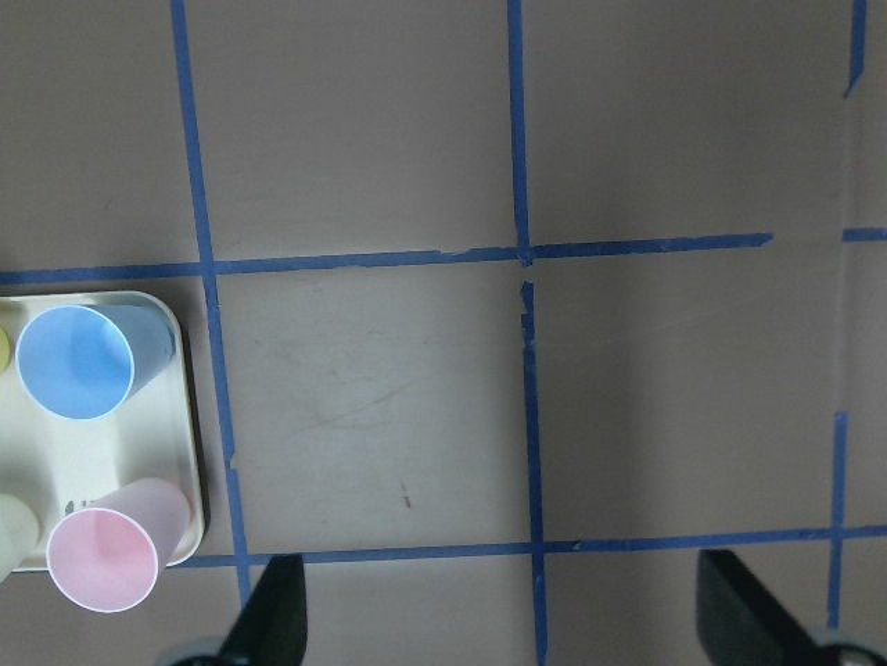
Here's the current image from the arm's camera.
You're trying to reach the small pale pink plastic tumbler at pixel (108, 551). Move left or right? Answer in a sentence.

With respect to the fingers, the small pale pink plastic tumbler at pixel (108, 551) is located on the left.

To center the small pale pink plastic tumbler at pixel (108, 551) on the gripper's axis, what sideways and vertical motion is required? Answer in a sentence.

It's 26.6 cm left and 13.7 cm down in the gripper's frame.

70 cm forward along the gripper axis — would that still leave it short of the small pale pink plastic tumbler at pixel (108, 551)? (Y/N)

N

